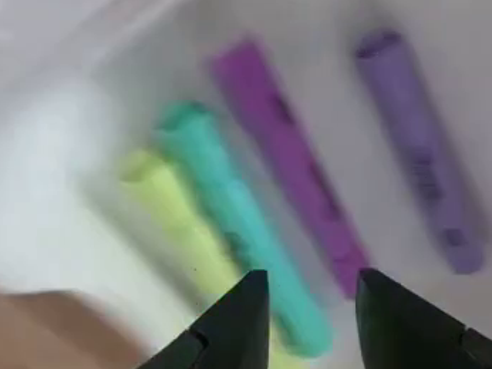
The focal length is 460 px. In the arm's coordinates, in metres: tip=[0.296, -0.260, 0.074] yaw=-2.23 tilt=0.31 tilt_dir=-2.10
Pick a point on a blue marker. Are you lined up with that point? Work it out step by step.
Blue marker: pixel (194, 146)
Going straight down, the gripper lands at: (246, 209)
Gap right in the picture: about -0.017 m
Gap up in the picture: about 0.024 m
Picture right, in the arm's axes = (cos(yaw), sin(yaw)) = (cos(-2.23), sin(-2.23)) = (-0.612, -0.790)
Picture up, in the arm's axes = (-sin(yaw), cos(yaw)) = (0.790, -0.612)
Move = gap right * picture right + gap up * picture up = -0.017 * (-0.612, -0.790) + 0.024 * (0.790, -0.612) = (0.029, -0.001) m
New position = tip + move = (0.296, -0.260) + (0.029, -0.001) = (0.325, -0.261) m
Distance to move = sqrt(0.029^2 + (-0.001)^2) = 0.029 m
Lined up (within 0.02 m)? 0.029 >= 0.02, so no
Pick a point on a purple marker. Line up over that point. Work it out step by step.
Purple marker: pixel (386, 63)
Going straight down, the gripper lands at: (246, 209)
Gap right in the picture: about 0.052 m
Gap up in the picture: about 0.049 m
Picture right, in the arm's axes = (cos(yaw), sin(yaw)) = (cos(-2.23), sin(-2.23)) = (-0.612, -0.790)
Picture up, in the arm's axes = (-sin(yaw), cos(yaw)) = (0.790, -0.612)
Move = gap right * picture right + gap up * picture up = 0.052 * (-0.612, -0.790) + 0.049 * (0.790, -0.612) = (0.007, -0.071) m
New position = tip + move = (0.296, -0.260) + (0.007, -0.071) = (0.303, -0.331) m
Distance to move = sqrt(0.007^2 + (-0.071)^2) = 0.071 m
Lined up to begin with (within 0.02 m)? 0.071 >= 0.02, so no
